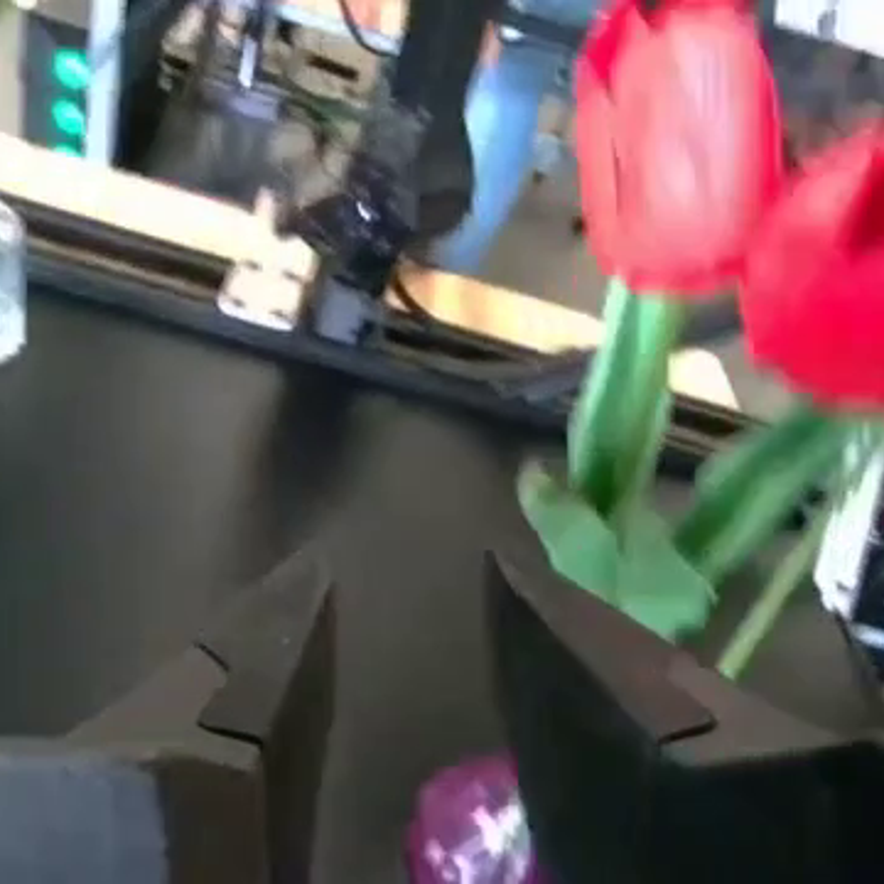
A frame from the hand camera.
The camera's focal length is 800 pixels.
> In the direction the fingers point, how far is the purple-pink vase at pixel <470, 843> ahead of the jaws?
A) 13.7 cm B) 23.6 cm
A
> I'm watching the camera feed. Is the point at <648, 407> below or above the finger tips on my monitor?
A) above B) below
A
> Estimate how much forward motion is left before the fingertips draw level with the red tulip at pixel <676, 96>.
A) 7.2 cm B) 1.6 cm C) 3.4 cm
C
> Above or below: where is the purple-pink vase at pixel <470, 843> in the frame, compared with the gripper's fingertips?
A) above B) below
B
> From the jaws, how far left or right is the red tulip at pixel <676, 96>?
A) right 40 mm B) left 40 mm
A
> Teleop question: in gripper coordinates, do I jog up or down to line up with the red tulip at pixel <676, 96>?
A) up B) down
A
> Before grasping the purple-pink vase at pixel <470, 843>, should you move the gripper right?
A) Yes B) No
A
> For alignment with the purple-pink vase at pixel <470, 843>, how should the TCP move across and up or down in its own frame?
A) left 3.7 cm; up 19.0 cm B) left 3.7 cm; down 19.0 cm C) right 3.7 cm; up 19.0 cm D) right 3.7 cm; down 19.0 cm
D
